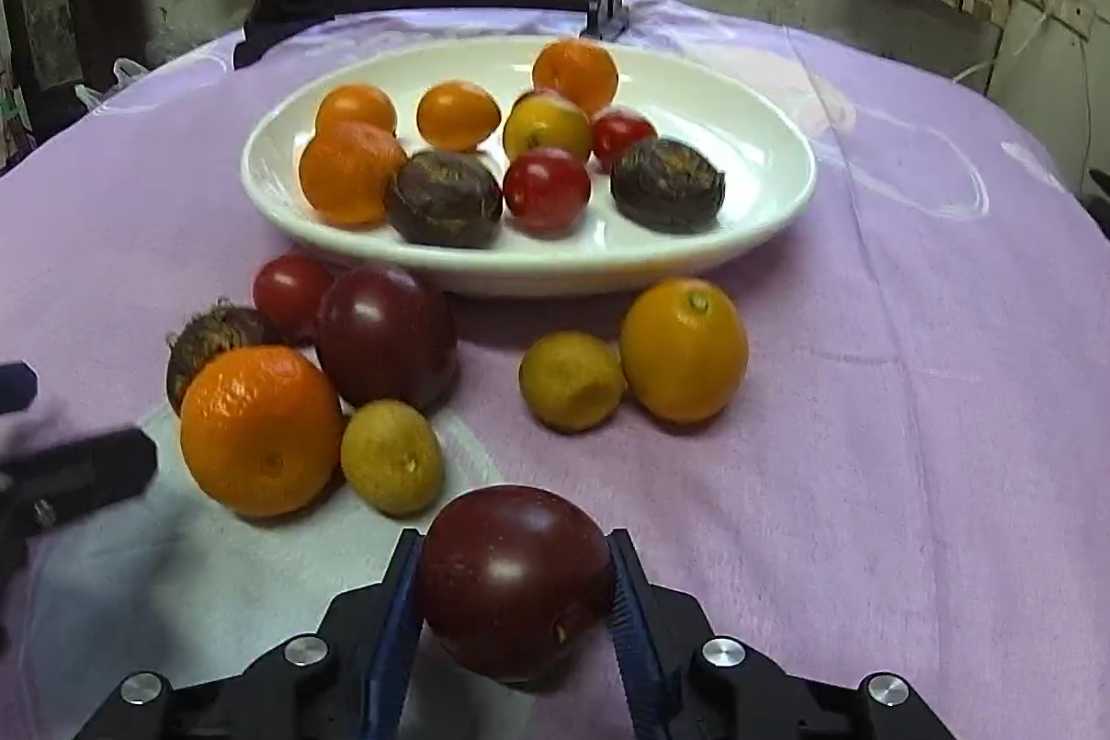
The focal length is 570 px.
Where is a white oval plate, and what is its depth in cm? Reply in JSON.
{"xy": [695, 105], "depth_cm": 27.1}
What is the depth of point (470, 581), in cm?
9.9
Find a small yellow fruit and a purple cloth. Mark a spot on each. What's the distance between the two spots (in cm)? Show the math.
Small yellow fruit: at (571, 383), depth ≈ 14.4 cm
Purple cloth: at (960, 474), depth ≈ 13.9 cm
Gap in the image plane ≈ 13.1 cm
Depth gap = 14.4 − 13.9 = 0.5 cm
Straight-line distance = √(gap in the image plane² + depth gap²) = √(13.1² + 0.5²) = 13.1 cm
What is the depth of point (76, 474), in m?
0.094
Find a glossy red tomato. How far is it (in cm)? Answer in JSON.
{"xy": [617, 130], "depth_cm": 22.0}
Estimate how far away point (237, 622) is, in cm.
12.2
